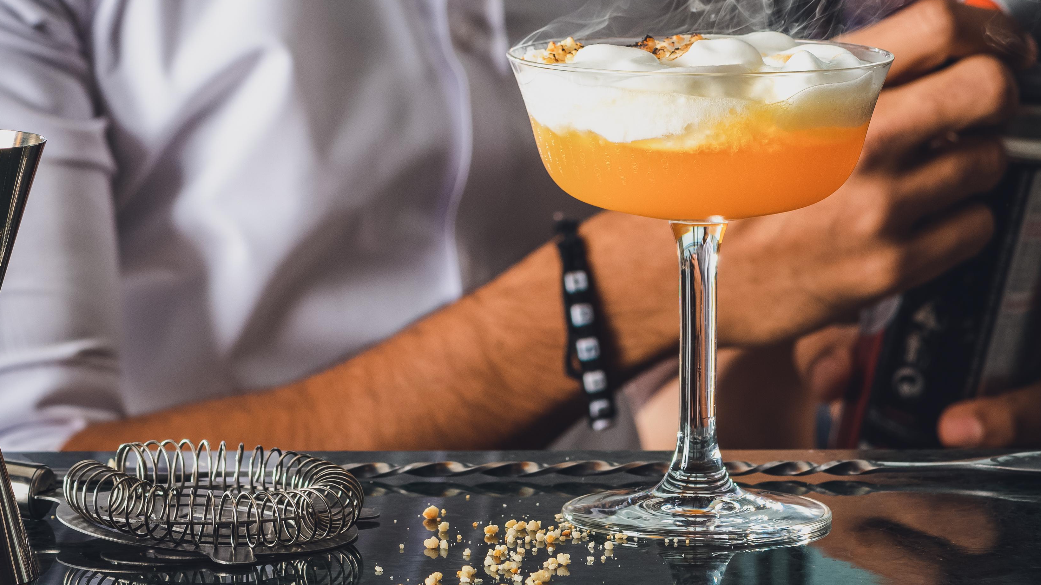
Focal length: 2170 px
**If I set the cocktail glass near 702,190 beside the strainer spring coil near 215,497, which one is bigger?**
The cocktail glass

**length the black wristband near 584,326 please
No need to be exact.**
3 inches

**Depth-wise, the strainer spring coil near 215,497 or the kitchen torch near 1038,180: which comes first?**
The strainer spring coil

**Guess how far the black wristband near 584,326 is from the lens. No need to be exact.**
32 inches

